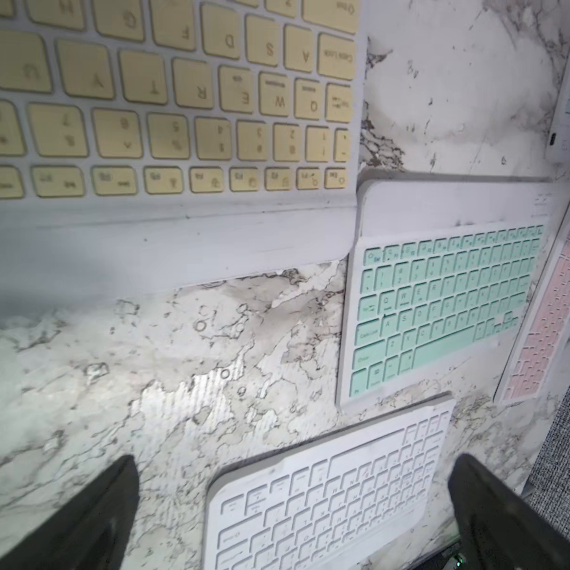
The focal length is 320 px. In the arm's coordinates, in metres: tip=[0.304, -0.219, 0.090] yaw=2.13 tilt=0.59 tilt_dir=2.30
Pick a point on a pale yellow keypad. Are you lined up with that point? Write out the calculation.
Pale yellow keypad: at (55, 121)
Where the gripper would land: (203, 349)
Offset right in the picture: about -0.039 m
Offset up in the picture: about 0.093 m
Picture right, in the arm's axes = (cos(yaw), sin(yaw)) = (cos(2.13), sin(2.13)) = (-0.531, 0.848)
Picture up, in the arm's axes = (-sin(yaw), cos(yaw)) = (-0.848, -0.531)
Move = offset right * picture right + offset up * picture up = -0.039 * (-0.531, 0.848) + 0.093 * (-0.848, -0.531) = (-0.058, -0.082) m
New position = tip + move = (0.304, -0.219) + (-0.058, -0.082) = (0.246, -0.301) m
Distance to move = sqrt((-0.058)^2 + (-0.082)^2) = 0.100 m
Lined up (within 0.02 m)? 0.100 >= 0.02, so no
